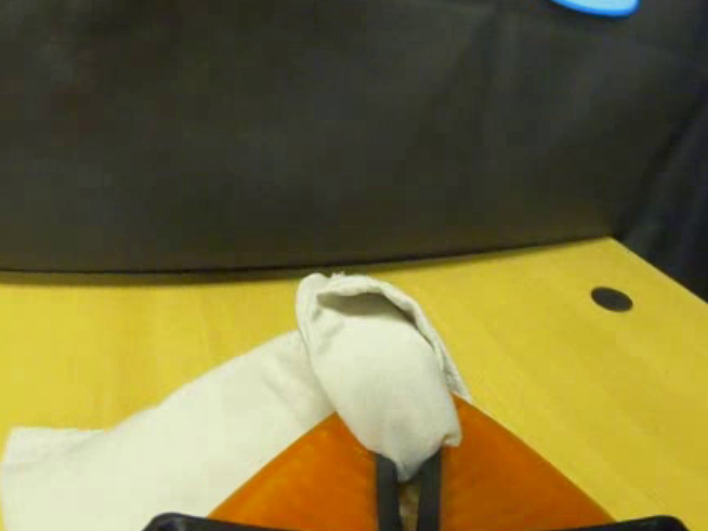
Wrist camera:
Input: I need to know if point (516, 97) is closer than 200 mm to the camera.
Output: no
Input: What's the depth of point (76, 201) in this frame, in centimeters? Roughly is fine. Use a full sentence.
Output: Looking through the camera, point (76, 201) is about 41 cm away.
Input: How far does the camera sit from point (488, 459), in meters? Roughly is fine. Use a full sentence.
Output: Looking through the camera, point (488, 459) is about 0.11 m away.
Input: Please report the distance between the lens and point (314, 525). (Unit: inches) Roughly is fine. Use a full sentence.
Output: From the viewpoint of this photo, point (314, 525) is 4 in away.
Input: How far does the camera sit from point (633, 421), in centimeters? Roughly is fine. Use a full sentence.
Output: The depth of point (633, 421) is 38 cm.
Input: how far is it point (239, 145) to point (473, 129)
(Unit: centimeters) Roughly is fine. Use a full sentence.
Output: Between point (239, 145) and point (473, 129), the distance is 24 cm.
